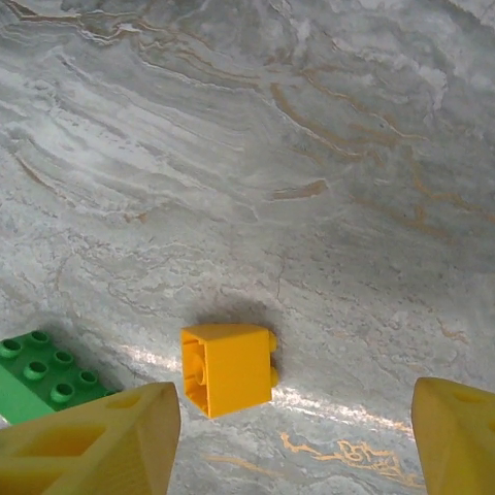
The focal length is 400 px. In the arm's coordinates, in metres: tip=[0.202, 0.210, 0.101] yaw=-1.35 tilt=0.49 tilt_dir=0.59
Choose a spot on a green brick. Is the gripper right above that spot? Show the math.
Green brick: pixel (33, 373)
Spot straight below the gripper: (332, 328)
Gap right in the picture ≈ -0.128 m
Gap up in the picture ≈ -0.016 m
Picture right, in the arm's axes = (cos(yaw), sin(yaw)) = (cos(-1.35), sin(-1.35)) = (0.219, -0.976)
Picture up, in the arm's axes = (-sin(yaw), cos(yaw)) = (0.976, 0.219)
Move = gap right × picture right + gap up × picture up = -0.128 × (0.219, -0.976) + (-0.016) × (0.976, 0.219) = (-0.044, 0.121) m
New position = tip + move = (0.202, 0.210) + (-0.044, 0.121) = (0.158, 0.331) m
Length of the move = √((-0.044)² + 0.121²) = 0.129 m
Lined up (within 0.02 m)? 0.129 ≥ 0.02, so no
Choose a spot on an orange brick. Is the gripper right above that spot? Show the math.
Orange brick: pixel (227, 368)
Spot straight below the gripper: (332, 328)
Gap right in the picture ≈ -0.040 m
Gap up in the picture ≈ -0.012 m
Picture right, in the arm's axes = (cos(yaw), sin(yaw)) = (cos(-1.35), sin(-1.35)) = (0.219, -0.976)
Picture up, in the arm's axes = (-sin(yaw), cos(yaw)) = (0.976, 0.219)
Move = gap right × picture right + gap up × picture up = -0.040 × (0.219, -0.976) + (-0.012) × (0.976, 0.219) = (-0.020, 0.036) m
New position = tip + move = (0.202, 0.210) + (-0.020, 0.036) = (0.182, 0.246) m
Length of the move = √((-0.020)² + 0.036²) = 0.041 m
Lined up (within 0.02 m)? 0.041 ≥ 0.02, so no
